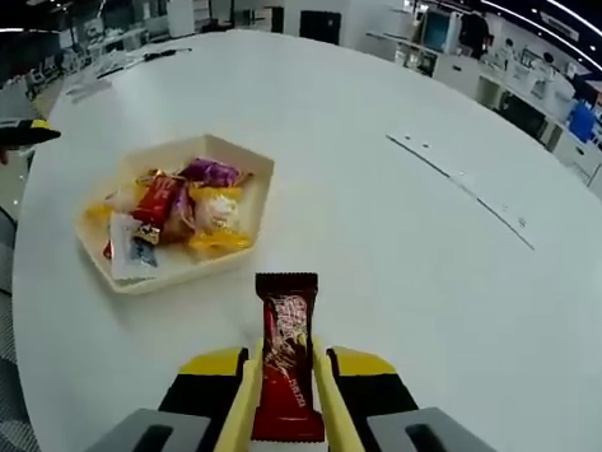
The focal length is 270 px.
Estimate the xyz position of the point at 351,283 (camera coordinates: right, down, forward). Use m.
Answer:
(0.044, 0.049, 0.225)

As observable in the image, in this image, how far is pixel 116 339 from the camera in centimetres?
16.7

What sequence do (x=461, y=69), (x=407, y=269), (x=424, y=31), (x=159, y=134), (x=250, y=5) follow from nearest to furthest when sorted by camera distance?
(x=407, y=269) < (x=159, y=134) < (x=461, y=69) < (x=424, y=31) < (x=250, y=5)

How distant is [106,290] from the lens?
194 mm

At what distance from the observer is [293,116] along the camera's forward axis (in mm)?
434

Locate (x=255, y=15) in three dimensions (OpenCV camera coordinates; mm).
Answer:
(-964, -4707, 4601)

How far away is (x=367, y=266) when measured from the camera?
23.8 cm

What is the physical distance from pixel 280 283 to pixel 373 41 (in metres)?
3.246

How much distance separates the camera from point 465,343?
18.8 cm

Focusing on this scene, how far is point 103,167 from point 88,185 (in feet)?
0.136

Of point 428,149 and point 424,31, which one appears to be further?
point 424,31

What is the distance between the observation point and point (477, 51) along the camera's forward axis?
8.938 ft

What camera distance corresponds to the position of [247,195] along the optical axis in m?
0.278

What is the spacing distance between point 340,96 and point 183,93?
1.136 ft

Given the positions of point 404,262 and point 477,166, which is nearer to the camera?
point 404,262

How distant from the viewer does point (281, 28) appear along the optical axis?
9.460 ft

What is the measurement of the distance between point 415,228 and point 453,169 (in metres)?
0.174

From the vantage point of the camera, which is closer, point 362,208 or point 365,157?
point 362,208

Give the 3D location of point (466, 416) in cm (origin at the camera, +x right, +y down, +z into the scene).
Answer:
(13.4, 15.0, 14.2)

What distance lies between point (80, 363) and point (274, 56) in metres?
0.939

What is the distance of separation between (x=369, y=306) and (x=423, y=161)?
267 millimetres

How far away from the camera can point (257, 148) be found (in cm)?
35.6

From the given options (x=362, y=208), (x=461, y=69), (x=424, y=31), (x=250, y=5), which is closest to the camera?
(x=362, y=208)
